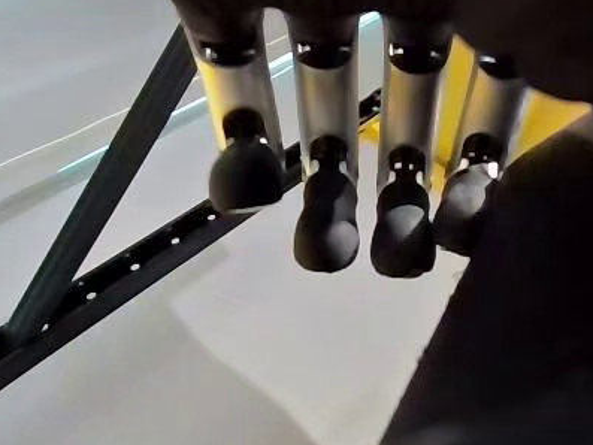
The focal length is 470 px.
Question: What's the camera-distance offset of pixel <35, 182> beyond pixel <41, 341>?
Answer: about 13.1 inches

Question: Where along the depth axis is pixel <287, 374>, counting from the camera?
Answer: about 26.0 inches

Question: How far away does pixel <499, 196> sit from the point where this was shot?
Answer: about 4.3 inches

Question: Any idea how far pixel <182, 384> is from pixel <499, 196>?
Answer: about 24.3 inches

Question: Say the depth of pixel <478, 96>.
Answer: about 5.5 inches

Question: closest to cam between pixel <499, 154> and pixel <182, 384>?
Answer: pixel <499, 154>

